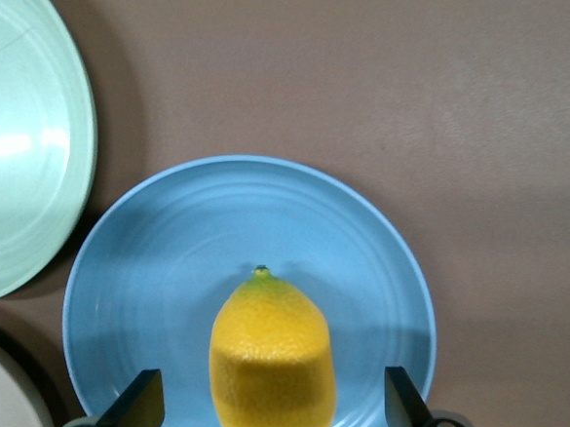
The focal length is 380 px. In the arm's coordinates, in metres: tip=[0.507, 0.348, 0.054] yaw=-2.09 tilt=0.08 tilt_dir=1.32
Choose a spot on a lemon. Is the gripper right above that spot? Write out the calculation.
Lemon: at (271, 367)
Spot straight below the gripper: (274, 372)
Offset right in the image ≈ -0.001 m
Offset up in the image ≈ 0.005 m
Image right, in the arm's axes = (cos(yaw), sin(yaw)) = (cos(-2.09), sin(-2.09)) = (-0.496, -0.868)
Image up, in the arm's axes = (-sin(yaw), cos(yaw)) = (0.868, -0.496)
Move = offset right × image right + offset up × image up = -0.001 × (-0.496, -0.868) + 0.005 × (0.868, -0.496) = (0.005, -0.002) m
Target = tip + move = (0.507, 0.348) + (0.005, -0.002) = (0.512, 0.346) m
Distance to move = √(0.005² + (-0.002)²) = 0.005 m
Lined up (within 0.02 m)? 0.005 < 0.02, so yes
